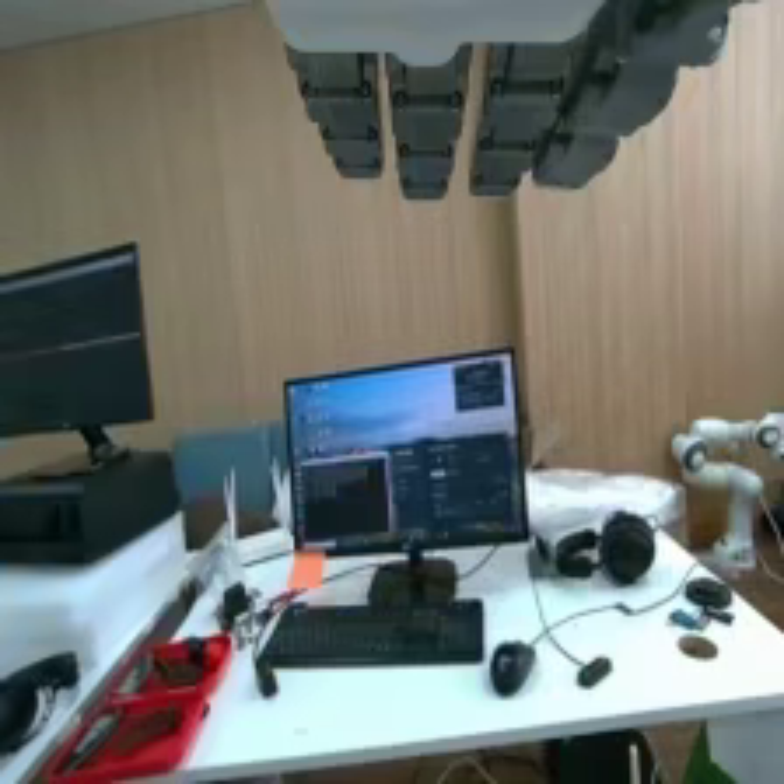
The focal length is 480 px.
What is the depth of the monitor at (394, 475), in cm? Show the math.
Physical span ≈ 54.6 cm
Edges: (291, 484), (524, 466)
Apparent span = √((524 - 291)² + (484 - 466)²) = 234 px
Distance from the camera = focal length × physical span / apparent span = 480 × 54.6 / 234 = 112.0 cm
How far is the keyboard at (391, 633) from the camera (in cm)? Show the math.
Physical span ≈ 43.4 cm
Edges: (270, 637), (480, 631)
Apparent span = √((480 - 270)² + (637 - 631)²) = 210 px
Distance from the camera = focal length × physical span / apparent span = 480 × 43.4 / 210 = 99.2 cm
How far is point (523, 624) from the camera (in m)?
0.955
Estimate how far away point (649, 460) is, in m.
2.653
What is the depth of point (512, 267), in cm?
281.2
